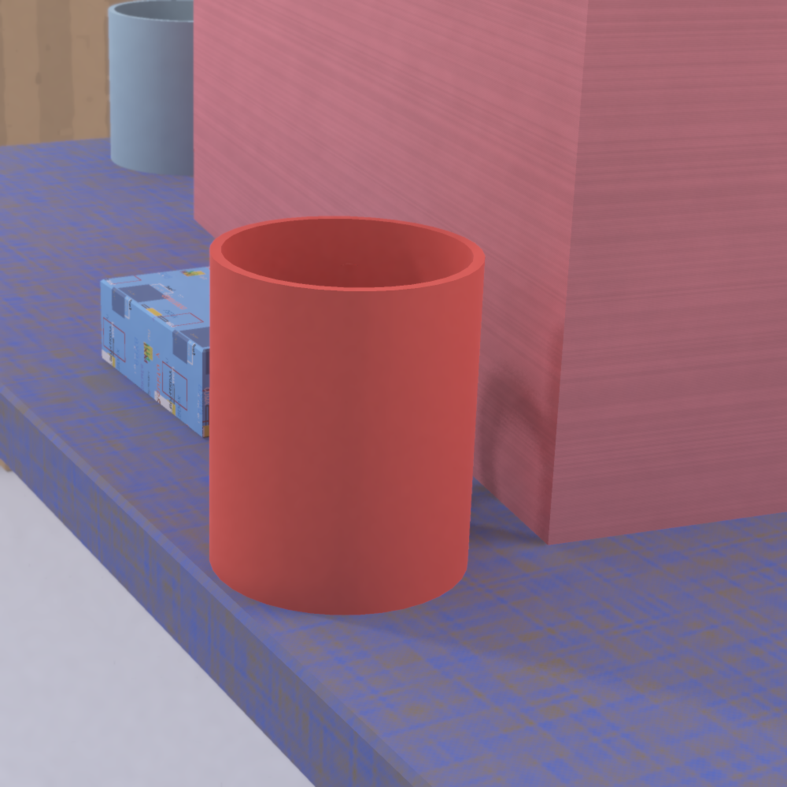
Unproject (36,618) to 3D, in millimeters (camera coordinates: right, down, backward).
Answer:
(-388, 244, -1920)

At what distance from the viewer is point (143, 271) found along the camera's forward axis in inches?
29.76

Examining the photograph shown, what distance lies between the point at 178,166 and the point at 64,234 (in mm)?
130

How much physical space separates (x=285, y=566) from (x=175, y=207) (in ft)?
1.399

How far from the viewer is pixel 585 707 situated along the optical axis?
16.78 inches

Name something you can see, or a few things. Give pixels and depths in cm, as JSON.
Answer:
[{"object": "mug", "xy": [342, 411], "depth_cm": 44.6}]

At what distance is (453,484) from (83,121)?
180.2cm

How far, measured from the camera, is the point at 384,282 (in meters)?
0.506

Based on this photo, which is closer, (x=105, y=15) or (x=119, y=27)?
(x=119, y=27)

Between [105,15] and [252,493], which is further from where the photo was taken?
[105,15]

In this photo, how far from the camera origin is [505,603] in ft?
1.563

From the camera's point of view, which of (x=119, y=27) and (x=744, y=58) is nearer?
(x=744, y=58)

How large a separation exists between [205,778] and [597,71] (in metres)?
1.272

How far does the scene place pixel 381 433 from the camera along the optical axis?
450mm

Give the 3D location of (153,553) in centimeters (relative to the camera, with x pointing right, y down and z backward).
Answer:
(-7.0, 4.6, -51.3)

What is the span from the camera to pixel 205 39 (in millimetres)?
794

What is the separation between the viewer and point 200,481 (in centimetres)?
54.6

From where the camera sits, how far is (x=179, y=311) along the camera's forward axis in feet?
1.987
